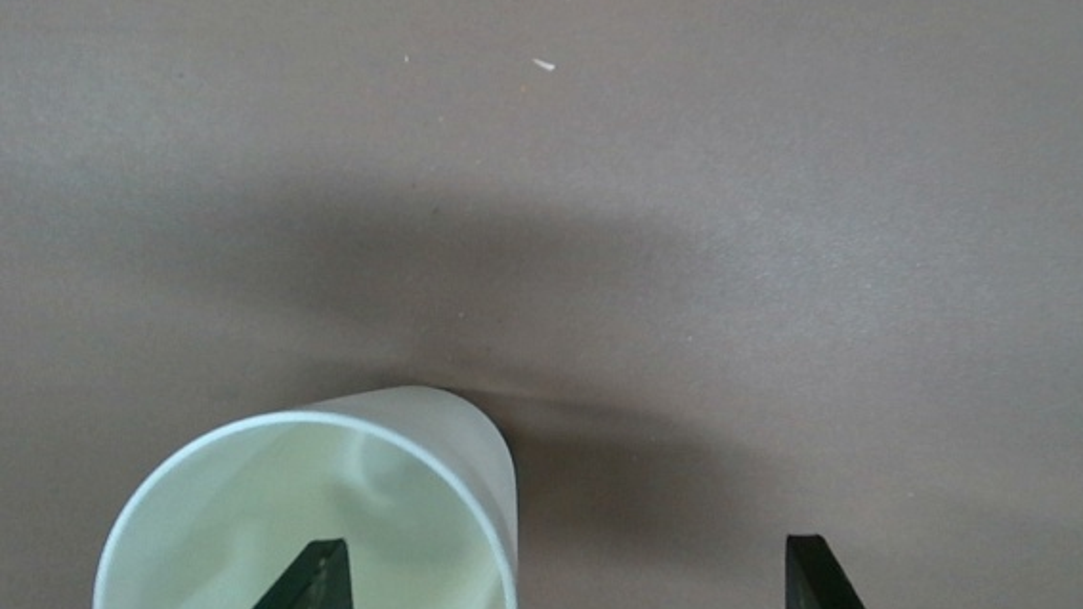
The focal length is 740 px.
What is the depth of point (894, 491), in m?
0.214
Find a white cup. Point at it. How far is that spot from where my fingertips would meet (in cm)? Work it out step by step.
Where the fingertips would meet: at (567, 547), depth ≈ 16.4 cm
White cup: at (402, 474), depth ≈ 21.3 cm
Ahead = object depth - fingertip depth = 21.3 - 16.4 = 4.9 cm
Right of the fingertips ≈ -5.1 cm
Down from the fingertips ≈ -0.3 cm
Total distance = sqrt(ahead^2 + right^2 + down^2) = sqrt(4.9^2 + (-5.1)^2 + (-0.3)^2) = 7.1 cm
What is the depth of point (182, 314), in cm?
21.2
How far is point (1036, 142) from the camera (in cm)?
21.0
